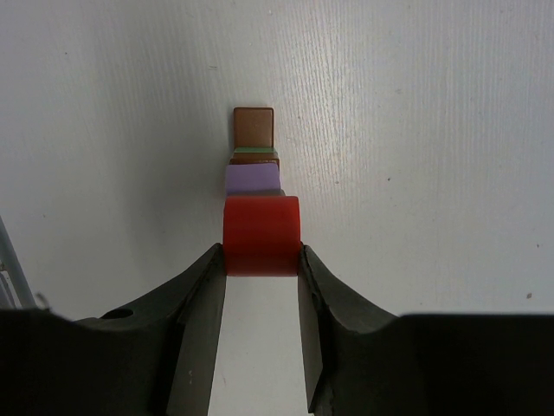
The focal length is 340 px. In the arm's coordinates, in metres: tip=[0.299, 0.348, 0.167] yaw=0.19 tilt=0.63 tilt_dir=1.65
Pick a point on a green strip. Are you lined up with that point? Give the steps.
Green strip: at (239, 149)
Where the gripper would land if lowered vertically: (262, 250)
Gap right in the image ≈ -0.014 m
Gap up in the image ≈ 0.034 m
Image right, in the arm's axes = (cos(yaw), sin(yaw)) = (cos(0.19), sin(0.19)) = (0.982, 0.189)
Image up, in the arm's axes = (-sin(yaw), cos(yaw)) = (-0.189, 0.982)
Move = gap right × image right + gap up × image up = -0.014 × (0.982, 0.189) + 0.034 × (-0.189, 0.982) = (-0.020, 0.031) m
Goal = tip + move = (0.299, 0.348) + (-0.020, 0.031) = (0.279, 0.379) m
Length of the move = √((-0.020)² + 0.031²) = 0.037 m
Lined up (within 0.02 m)? 0.037 ≥ 0.02, so no
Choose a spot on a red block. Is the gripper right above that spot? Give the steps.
Red block: at (262, 244)
Where the gripper would land if lowered vertically: (262, 250)
Gap right in the image ≈ -0.001 m
Gap up in the image ≈ 0.006 m
Image right, in the arm's axes = (cos(yaw), sin(yaw)) = (cos(0.19), sin(0.19)) = (0.982, 0.189)
Image up, in the arm's axes = (-sin(yaw), cos(yaw)) = (-0.189, 0.982)
Move = gap right × image right + gap up × image up = -0.001 × (0.982, 0.189) + 0.006 × (-0.189, 0.982) = (-0.002, 0.006) m
Goal = tip + move = (0.299, 0.348) + (-0.002, 0.006) = (0.297, 0.354) m
Length of the move = √((-0.002)² + 0.006²) = 0.006 m
Lined up (within 0.02 m)? 0.006 < 0.02, so yes
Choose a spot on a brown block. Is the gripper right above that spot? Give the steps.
Brown block: at (253, 123)
Where the gripper would land if lowered vertically: (262, 250)
Gap right in the image ≈ -0.003 m
Gap up in the image ≈ 0.054 m
Image right, in the arm's axes = (cos(yaw), sin(yaw)) = (cos(0.19), sin(0.19)) = (0.982, 0.189)
Image up, in the arm's axes = (-sin(yaw), cos(yaw)) = (-0.189, 0.982)
Move = gap right × image right + gap up × image up = -0.003 × (0.982, 0.189) + 0.054 × (-0.189, 0.982) = (-0.013, 0.052) m
Goal = tip + move = (0.299, 0.348) + (-0.013, 0.052) = (0.286, 0.400) m
Length of the move = √((-0.013)² + 0.052²) = 0.054 m
Lined up (within 0.02 m)? 0.054 ≥ 0.02, so no
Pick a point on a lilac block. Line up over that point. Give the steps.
Lilac block: at (251, 178)
Where the gripper would land if lowered vertically: (262, 250)
Gap right in the image ≈ -0.004 m
Gap up in the image ≈ 0.024 m
Image right, in the arm's axes = (cos(yaw), sin(yaw)) = (cos(0.19), sin(0.19)) = (0.982, 0.189)
Image up, in the arm's axes = (-sin(yaw), cos(yaw)) = (-0.189, 0.982)
Move = gap right × image right + gap up × image up = -0.004 × (0.982, 0.189) + 0.024 × (-0.189, 0.982) = (-0.008, 0.023) m
Goal = tip + move = (0.299, 0.348) + (-0.008, 0.023) = (0.291, 0.371) m
Length of the move = √((-0.008)² + 0.023²) = 0.024 m
Lined up before moving (within 0.02 m)? 0.024 ≥ 0.02, so no
